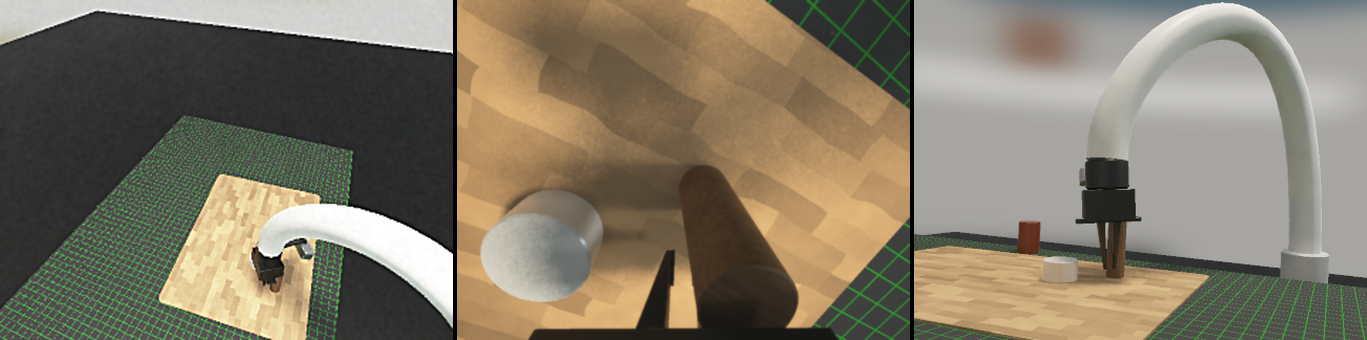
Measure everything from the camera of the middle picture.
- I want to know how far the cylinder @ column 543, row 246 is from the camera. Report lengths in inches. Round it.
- 5 inches
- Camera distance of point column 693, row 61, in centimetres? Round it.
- 13 centimetres
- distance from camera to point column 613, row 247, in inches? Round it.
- 6 inches
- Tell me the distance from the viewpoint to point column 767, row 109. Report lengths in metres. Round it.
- 0.14 metres
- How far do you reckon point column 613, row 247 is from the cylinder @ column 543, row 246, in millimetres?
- 44 millimetres
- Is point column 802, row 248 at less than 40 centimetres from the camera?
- Yes
